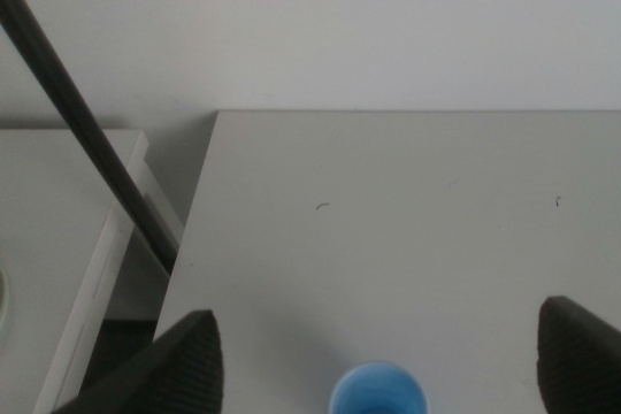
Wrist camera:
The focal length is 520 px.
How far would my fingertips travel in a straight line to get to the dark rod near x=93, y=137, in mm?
389 millimetres
